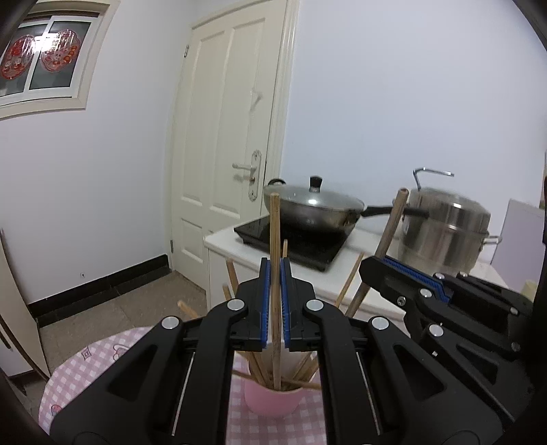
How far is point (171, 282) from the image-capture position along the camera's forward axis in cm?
146.1

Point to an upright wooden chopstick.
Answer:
(274, 232)

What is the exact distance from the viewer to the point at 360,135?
75.3cm

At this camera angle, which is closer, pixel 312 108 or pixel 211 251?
pixel 211 251

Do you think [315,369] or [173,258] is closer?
[315,369]

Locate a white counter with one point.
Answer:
(345, 273)

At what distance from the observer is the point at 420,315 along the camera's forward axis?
0.068 metres

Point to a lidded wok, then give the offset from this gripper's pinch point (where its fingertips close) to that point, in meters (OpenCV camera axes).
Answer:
[311,205], offset (0.089, -0.049, 0.384)

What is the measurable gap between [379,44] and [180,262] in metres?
1.895

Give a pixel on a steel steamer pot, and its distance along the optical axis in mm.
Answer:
(444, 229), 386 mm

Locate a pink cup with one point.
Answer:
(274,401)

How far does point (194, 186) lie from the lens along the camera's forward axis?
4.225ft

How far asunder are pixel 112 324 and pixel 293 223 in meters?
1.289

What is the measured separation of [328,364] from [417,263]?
538 mm

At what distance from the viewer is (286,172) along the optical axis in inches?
37.39

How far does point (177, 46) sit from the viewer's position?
1.140 m

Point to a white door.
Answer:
[232, 137]

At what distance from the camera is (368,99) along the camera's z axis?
70.1 cm

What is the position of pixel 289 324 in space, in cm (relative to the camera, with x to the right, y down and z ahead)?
(0.5, 4.2, 7.1)

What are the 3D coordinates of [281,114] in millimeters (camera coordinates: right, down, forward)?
(28, -441, 897)

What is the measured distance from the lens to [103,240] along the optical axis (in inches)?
43.20

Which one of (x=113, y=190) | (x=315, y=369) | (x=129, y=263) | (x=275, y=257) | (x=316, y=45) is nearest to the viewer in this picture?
(x=275, y=257)

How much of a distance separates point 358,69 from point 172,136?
4.149 ft
